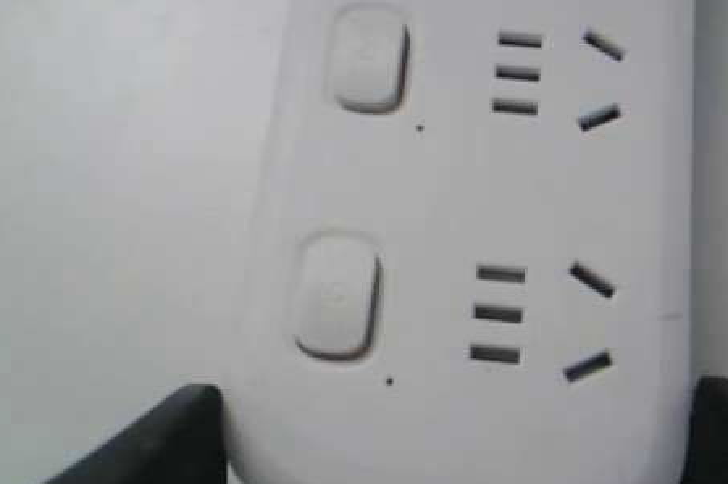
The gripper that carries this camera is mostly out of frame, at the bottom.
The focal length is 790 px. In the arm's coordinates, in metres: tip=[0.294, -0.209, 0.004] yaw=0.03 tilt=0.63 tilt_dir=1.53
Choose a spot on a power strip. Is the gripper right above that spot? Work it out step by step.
Power strip: pixel (459, 363)
Spot straight below the gripper: (458, 471)
Offset right in the image ≈ -0.002 m
Offset up in the image ≈ 0.013 m
Image right, in the arm's axes = (cos(yaw), sin(yaw)) = (cos(0.03), sin(0.03)) = (1.000, 0.030)
Image up, in the arm's axes = (-sin(yaw), cos(yaw)) = (-0.030, 1.000)
Move = offset right · image right + offset up · image up = -0.002 · (1.000, 0.030) + 0.013 · (-0.030, 1.000) = (-0.002, 0.013) m
Goal = tip + move = (0.294, -0.209) + (-0.002, 0.013) = (0.292, -0.196) m
Distance to move = √((-0.002)² + 0.013²) = 0.013 m
Lined up (within 0.02 m)? 0.013 < 0.02, so yes
